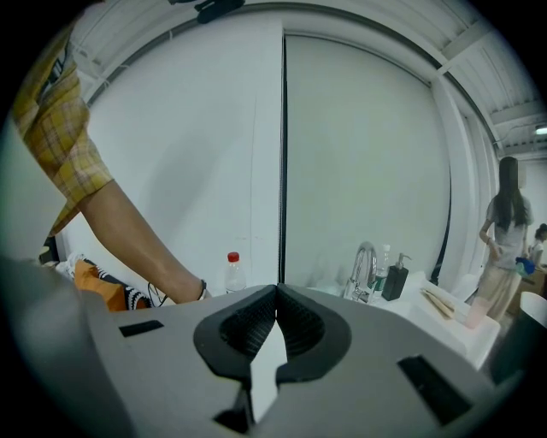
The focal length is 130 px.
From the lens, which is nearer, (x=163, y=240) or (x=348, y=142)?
(x=163, y=240)

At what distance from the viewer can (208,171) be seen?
435mm

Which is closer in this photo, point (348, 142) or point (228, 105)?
point (228, 105)

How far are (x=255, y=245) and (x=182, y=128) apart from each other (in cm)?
58.2

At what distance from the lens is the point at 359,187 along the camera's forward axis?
2.021 feet

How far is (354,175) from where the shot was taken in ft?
1.995

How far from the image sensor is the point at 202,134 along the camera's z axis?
0.416 m

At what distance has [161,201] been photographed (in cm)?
46.0

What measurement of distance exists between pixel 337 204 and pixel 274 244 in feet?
1.302

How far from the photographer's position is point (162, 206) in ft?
1.518

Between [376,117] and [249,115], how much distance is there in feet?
2.569

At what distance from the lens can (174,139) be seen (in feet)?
1.383

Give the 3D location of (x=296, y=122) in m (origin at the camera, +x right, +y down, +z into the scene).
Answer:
(0.109, -0.503, 0.575)

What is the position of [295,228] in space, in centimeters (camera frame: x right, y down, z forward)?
(10.2, 4.7, 64.5)

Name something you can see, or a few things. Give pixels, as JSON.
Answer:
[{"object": "tap", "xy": [365, 267]}]

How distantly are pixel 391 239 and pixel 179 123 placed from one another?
4.290ft

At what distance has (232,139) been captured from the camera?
416mm

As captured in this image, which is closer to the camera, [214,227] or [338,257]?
[214,227]
